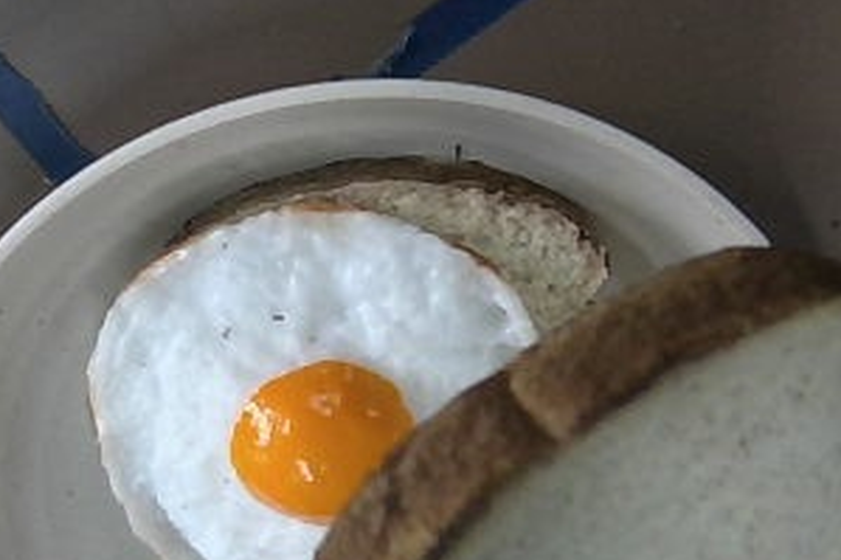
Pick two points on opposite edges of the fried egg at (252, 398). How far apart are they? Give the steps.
Physical size ~ 8.5 cm
Edges: (135, 530), (409, 224)
Size in pixels = sqrt((409 - 135)**2 + (530 - 224)**2) = 411 px
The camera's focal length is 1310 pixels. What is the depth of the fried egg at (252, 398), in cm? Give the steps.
Depth = focal length * physical size / size in pixels = 1310 * 8.5 / 411 = 27.1 cm
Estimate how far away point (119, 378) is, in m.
0.25
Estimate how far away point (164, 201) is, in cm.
24.7
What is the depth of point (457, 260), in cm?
24.6
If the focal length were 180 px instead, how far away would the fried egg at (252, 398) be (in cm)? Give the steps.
Depth = focal length * physical size / size in pixels = 180 * 8.5 / 411 = 3.7 cm
